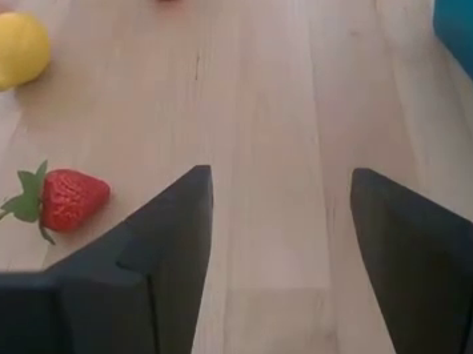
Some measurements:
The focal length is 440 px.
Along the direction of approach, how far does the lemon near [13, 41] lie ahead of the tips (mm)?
Roughly 179 mm.
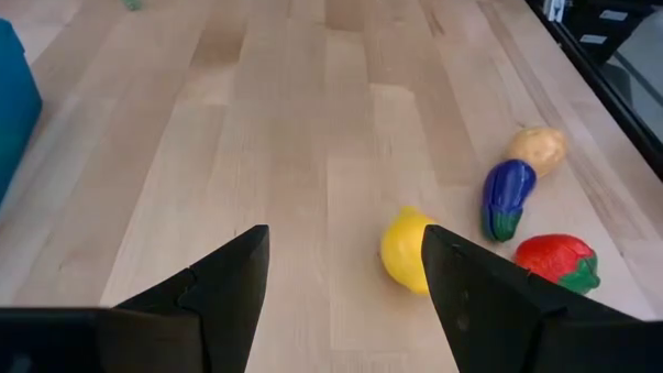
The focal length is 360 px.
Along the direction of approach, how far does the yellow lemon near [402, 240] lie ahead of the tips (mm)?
Roughly 103 mm.
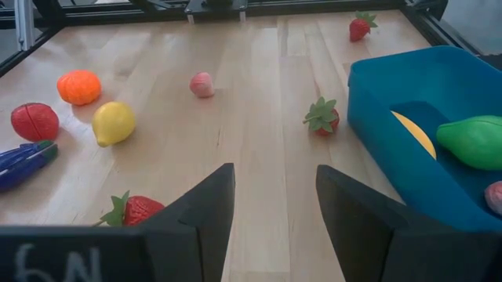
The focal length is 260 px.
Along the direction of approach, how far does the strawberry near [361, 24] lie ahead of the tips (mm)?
Roughly 355 mm.
